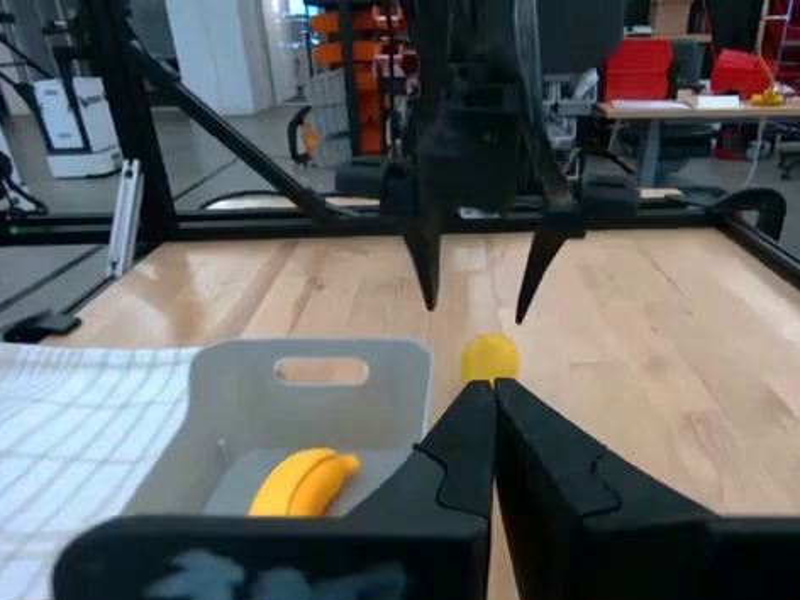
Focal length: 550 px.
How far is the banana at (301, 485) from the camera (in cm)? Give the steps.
Actual size ≈ 3.5 cm
Opposite edges: (276, 464), (326, 506)
Size in the image = √((326 - 276)² + (506 - 464)²) = 65 px
Depth = focal length · actual size / size in the image = 550 · 3.5 / 65 = 29.6 cm
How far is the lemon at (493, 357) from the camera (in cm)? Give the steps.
Actual size ≈ 3.9 cm
Opposite edges: (461, 357), (517, 357)
Size in the image = 517 - 461 = 56 px
Depth = focal length · actual size / size in the image = 550 · 3.9 / 56 = 38.3 cm
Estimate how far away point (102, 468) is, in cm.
32.4
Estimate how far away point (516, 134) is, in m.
0.259
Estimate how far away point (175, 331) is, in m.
0.498
